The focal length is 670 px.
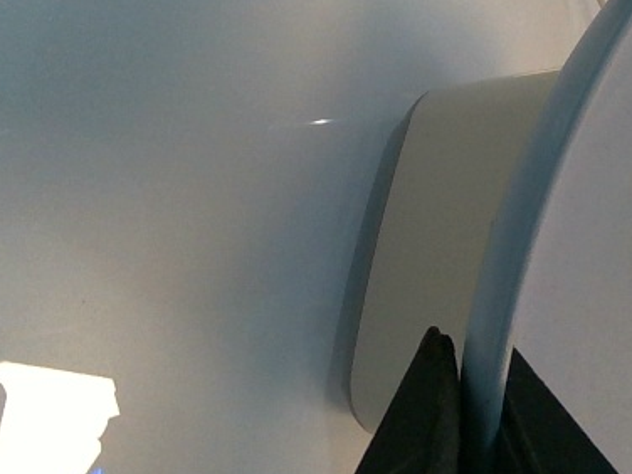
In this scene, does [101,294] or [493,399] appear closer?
[493,399]

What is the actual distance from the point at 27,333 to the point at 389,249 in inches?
8.08

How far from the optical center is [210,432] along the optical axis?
1.269 ft

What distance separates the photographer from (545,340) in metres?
0.112

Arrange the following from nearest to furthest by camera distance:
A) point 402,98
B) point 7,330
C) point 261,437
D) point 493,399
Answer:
point 493,399, point 7,330, point 261,437, point 402,98

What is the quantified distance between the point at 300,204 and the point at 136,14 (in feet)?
0.462

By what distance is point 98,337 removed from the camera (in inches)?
14.09

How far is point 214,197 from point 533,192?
0.321m

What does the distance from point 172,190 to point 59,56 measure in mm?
87

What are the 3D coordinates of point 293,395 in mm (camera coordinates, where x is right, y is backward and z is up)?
(-13, -414, -95)

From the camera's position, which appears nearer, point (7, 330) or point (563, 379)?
point (563, 379)

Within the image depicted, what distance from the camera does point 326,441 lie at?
16.79 inches

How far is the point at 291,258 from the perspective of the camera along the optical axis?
414 millimetres

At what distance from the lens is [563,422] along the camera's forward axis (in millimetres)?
78

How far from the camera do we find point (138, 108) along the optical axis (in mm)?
371

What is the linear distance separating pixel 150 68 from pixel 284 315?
160 mm

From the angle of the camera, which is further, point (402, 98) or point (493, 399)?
point (402, 98)

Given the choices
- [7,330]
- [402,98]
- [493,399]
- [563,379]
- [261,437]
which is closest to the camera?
[493,399]

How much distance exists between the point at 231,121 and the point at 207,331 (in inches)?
4.75

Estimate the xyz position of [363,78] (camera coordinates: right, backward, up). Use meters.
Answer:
(0.032, -0.445, 0.106)

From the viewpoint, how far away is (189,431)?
0.381 metres

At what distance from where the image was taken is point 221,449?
15.35 inches

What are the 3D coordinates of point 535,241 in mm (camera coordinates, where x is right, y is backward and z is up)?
(27, -80, -1)
